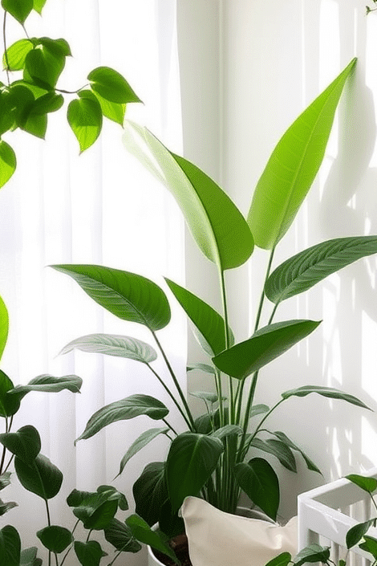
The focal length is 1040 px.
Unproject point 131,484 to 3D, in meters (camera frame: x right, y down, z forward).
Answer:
(-0.17, 0.59, 3.07)

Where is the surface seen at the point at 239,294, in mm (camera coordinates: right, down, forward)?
(159, 35, 3241)

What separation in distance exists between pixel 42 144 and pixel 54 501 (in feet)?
3.19

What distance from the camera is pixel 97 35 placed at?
276cm

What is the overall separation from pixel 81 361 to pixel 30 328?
20 cm

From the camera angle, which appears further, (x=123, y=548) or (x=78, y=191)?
(x=78, y=191)

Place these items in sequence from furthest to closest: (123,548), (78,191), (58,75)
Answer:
(78,191)
(123,548)
(58,75)

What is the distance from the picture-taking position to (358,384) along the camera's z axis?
2.86 meters

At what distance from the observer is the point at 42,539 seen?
2.30 m

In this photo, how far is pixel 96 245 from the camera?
284 cm

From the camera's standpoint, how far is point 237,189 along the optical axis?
323cm

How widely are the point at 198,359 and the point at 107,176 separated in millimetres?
732

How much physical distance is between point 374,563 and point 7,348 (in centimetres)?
121

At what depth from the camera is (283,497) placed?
10.5 ft

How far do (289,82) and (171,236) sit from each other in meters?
0.56

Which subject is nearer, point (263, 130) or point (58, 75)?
point (58, 75)

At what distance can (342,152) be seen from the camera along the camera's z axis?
2.83 metres

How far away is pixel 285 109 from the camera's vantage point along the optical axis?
300 cm

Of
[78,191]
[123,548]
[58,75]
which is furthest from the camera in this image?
[78,191]

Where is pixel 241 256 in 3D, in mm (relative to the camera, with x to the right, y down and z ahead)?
(136, -69, 2688)

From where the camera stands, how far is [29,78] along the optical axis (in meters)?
1.86

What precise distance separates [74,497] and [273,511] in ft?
1.77
